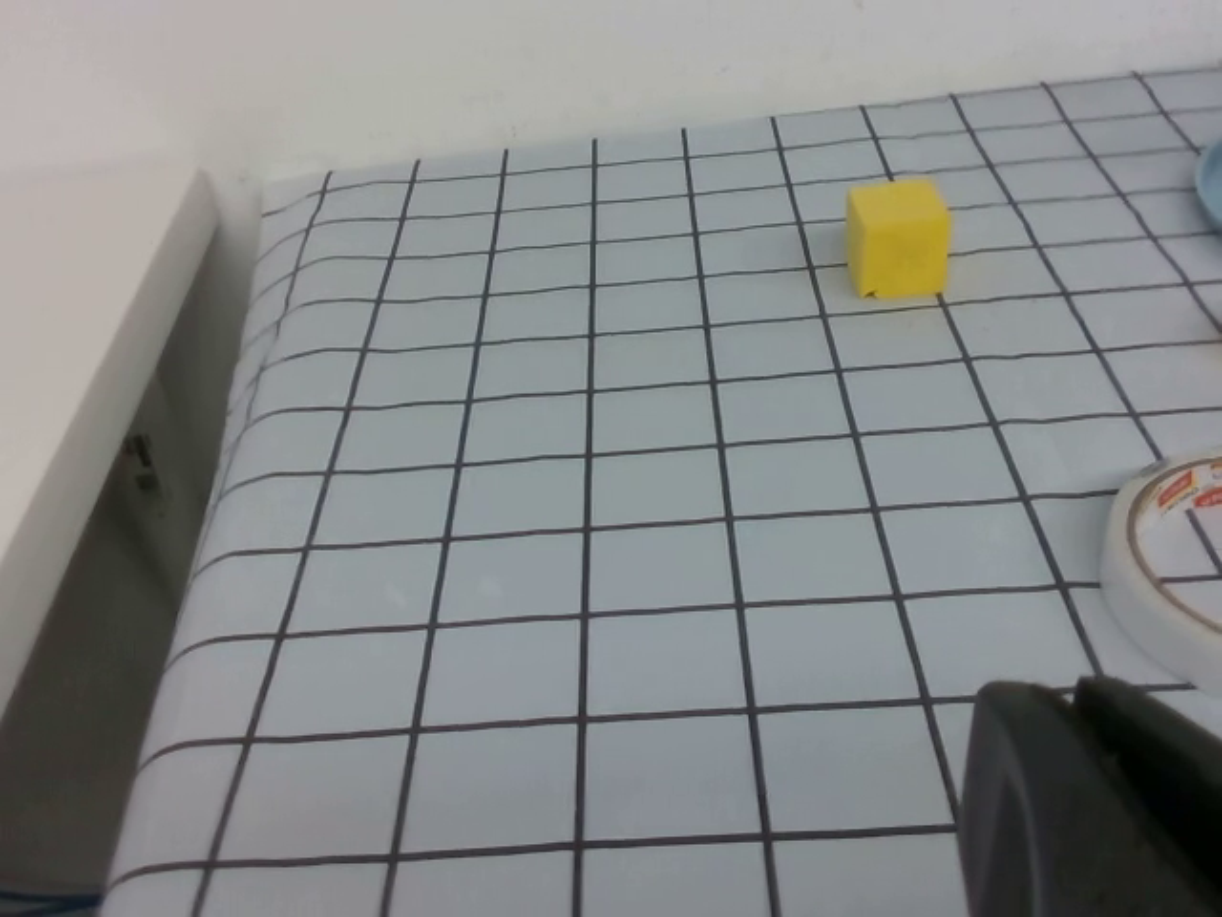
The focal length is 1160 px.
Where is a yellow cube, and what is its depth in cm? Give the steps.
Position in the image: (898, 237)
Edge pixels: (898, 180), (898, 297)
Apparent size = 297 - 180 = 117 px
Physical size ~ 5.0 cm
Distance = focal length * physical size / apparent size = 1160 * 5.0 / 117 = 49.6 cm
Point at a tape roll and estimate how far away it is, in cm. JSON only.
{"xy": [1175, 554], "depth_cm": 36.8}
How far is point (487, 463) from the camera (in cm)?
43.9
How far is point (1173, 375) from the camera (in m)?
0.441
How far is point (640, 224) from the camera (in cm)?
57.8
